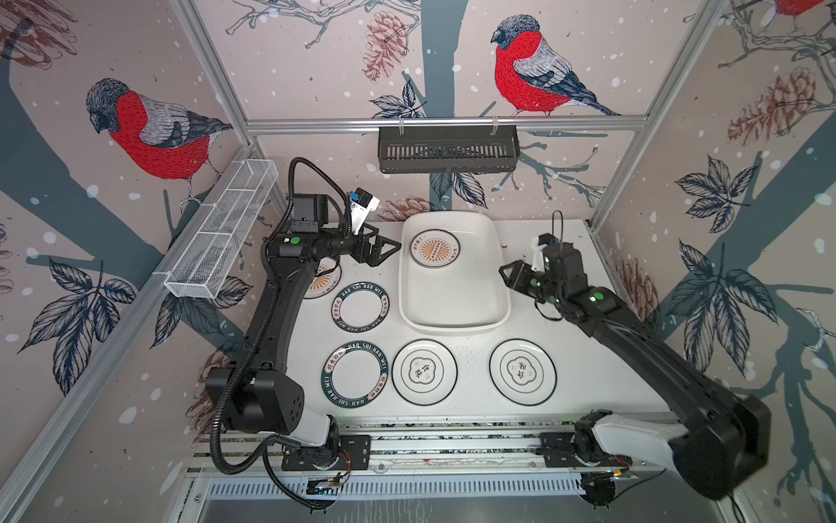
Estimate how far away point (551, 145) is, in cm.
102.4
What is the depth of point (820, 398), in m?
0.542
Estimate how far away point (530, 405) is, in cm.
80.2
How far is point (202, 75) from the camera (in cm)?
80.2
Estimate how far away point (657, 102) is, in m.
0.886
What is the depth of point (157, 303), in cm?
61.7
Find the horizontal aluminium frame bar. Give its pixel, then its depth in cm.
(257, 126), 93.5 cm
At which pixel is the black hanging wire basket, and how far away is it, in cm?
(402, 150), 95.6 cm
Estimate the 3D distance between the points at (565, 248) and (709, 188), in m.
0.434
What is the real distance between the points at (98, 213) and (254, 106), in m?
0.508
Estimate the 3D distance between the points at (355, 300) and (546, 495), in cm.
69.8
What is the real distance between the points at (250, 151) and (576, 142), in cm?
101.9
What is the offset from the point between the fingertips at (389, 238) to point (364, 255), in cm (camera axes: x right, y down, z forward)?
-4.1, 4.0, -8.9
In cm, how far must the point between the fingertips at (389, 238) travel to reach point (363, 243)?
11.1
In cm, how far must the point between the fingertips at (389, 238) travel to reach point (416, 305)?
32.1
